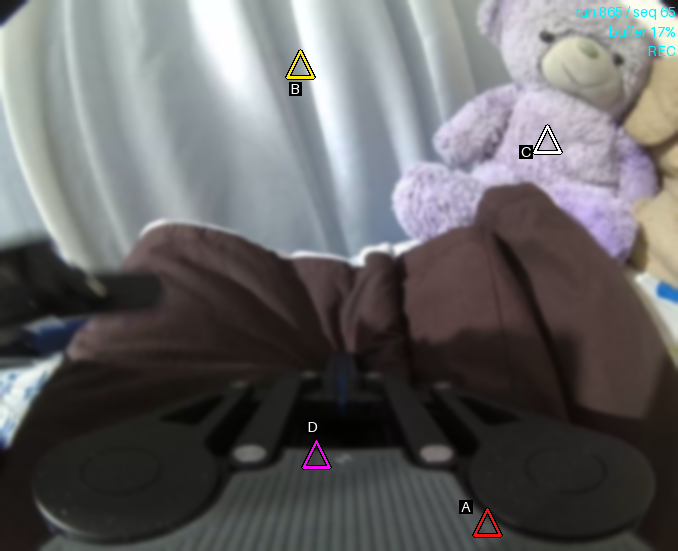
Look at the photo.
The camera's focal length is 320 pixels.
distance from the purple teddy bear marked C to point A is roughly 0.337 metres
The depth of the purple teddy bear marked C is 0.243 metres.
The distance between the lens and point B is 0.332 metres.
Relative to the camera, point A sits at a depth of 0.037 metres.
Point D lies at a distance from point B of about 0.434 metres.
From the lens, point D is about 0.056 metres away.
